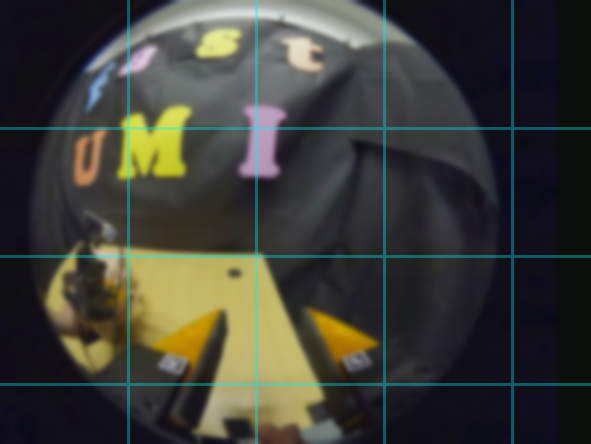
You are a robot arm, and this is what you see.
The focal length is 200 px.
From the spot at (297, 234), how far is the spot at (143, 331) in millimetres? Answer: 794
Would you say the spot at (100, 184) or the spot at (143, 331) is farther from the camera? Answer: spot at (100, 184)
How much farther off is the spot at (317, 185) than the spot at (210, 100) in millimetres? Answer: 315
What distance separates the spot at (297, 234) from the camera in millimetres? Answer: 976
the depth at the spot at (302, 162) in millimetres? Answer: 853
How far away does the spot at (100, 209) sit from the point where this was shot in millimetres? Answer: 576
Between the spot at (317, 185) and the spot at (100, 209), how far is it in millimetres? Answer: 1012
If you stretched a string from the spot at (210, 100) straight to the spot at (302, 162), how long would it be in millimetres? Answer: 491
